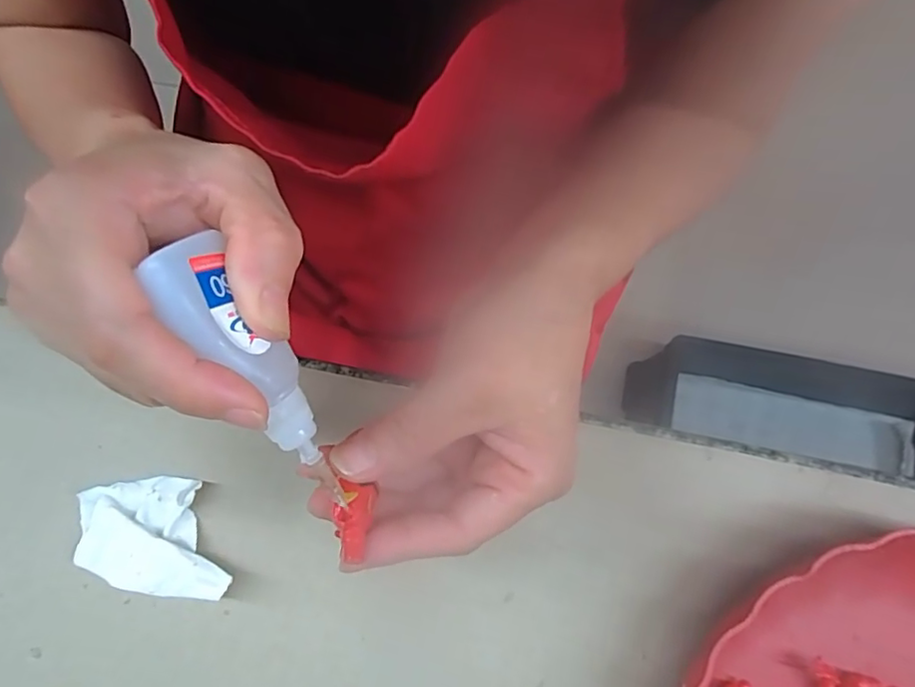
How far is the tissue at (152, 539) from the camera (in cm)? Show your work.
Edges: (74, 565), (218, 566)
Physical size ≈ 7.4 cm
Size in the image = √((218 - 74)² + (566 - 565)²) = 144 px
Focal length ≈ 570 px
Distance from the camera = focal length × physical size / size in the image = 570 × 7.4 / 144 = 29.3 cm
